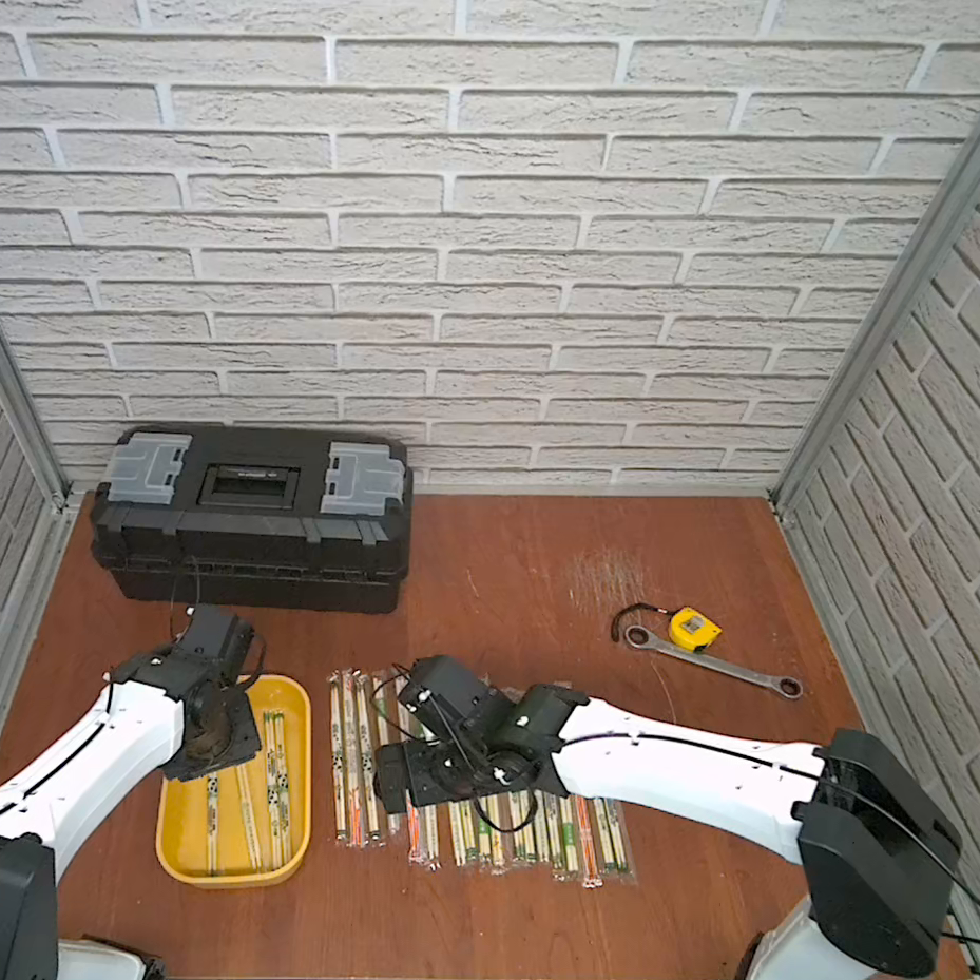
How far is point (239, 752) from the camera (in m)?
0.789
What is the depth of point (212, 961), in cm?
80.3
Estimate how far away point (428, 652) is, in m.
1.043
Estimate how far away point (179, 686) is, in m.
0.615
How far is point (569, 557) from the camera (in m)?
1.155
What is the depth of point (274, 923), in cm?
82.6
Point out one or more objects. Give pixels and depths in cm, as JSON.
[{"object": "silver metal wrench", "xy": [642, 638], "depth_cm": 105.3}]
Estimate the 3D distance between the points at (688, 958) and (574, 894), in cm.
12.8
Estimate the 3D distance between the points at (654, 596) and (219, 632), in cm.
67.5
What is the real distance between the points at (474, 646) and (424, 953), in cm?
39.5
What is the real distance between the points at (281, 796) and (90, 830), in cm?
41.1
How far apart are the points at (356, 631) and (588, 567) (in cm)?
36.4
